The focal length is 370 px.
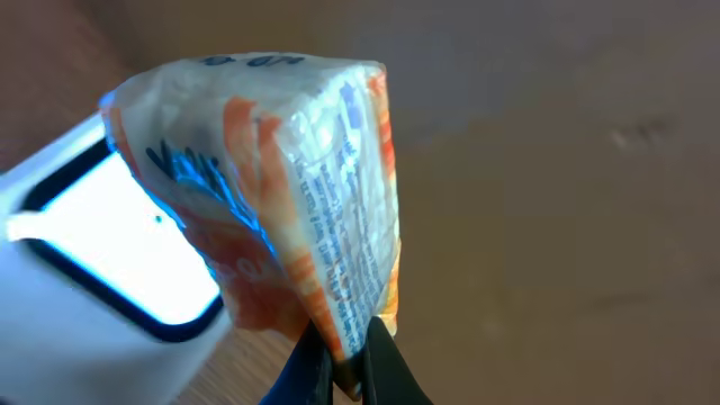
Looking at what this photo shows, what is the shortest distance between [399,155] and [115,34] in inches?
7.35

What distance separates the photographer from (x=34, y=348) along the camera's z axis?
4.08 inches

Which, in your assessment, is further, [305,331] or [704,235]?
[704,235]

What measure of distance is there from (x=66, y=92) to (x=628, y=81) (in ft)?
0.882

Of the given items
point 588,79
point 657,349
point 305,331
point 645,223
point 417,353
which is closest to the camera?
point 305,331

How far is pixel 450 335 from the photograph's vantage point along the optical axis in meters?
0.270

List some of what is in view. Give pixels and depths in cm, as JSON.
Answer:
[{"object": "scanner", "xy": [68, 326], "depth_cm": 10.7}, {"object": "orange packet", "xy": [281, 192], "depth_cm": 6.1}]

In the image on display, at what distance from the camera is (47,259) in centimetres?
10.4

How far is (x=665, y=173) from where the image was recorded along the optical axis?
0.557 feet

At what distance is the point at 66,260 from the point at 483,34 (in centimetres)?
18.3

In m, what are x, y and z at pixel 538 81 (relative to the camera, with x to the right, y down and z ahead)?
(0.085, -0.056, 0.170)

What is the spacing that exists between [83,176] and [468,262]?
0.665 ft

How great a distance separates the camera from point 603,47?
0.508ft

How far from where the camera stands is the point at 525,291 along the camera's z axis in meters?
0.228

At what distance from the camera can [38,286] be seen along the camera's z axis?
10.3 centimetres

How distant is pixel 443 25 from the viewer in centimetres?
17.2

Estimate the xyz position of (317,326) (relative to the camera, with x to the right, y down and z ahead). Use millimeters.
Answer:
(-8, 26, 76)

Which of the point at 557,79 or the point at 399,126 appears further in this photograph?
the point at 399,126
